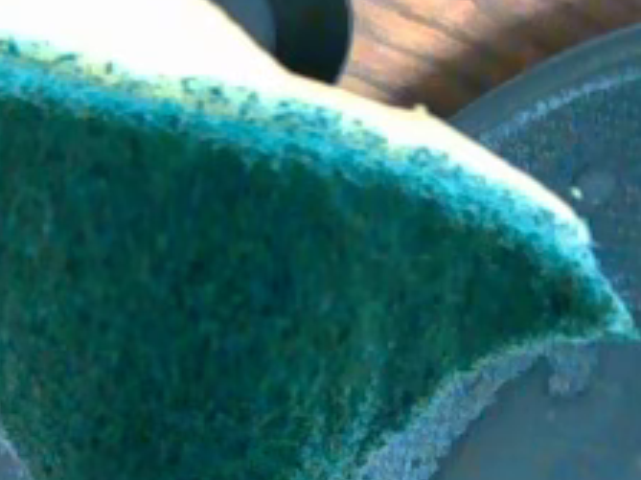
Please tell me the depth of the green-and-yellow sponge at <188, 268> as seen from the camera.
Close to 0.060 m.
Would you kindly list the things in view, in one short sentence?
There is a sponge with a green scouring side and a pale side, a dark round dish or pan, a dark curved object at the top, and a brown wood-grain surface.
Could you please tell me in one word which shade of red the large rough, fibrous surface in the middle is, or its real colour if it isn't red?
Green
If you measured from the camera, would point <521, 423> or point <58, 208> be closer?
Point <58, 208>, it seems.
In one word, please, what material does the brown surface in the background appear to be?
Wood
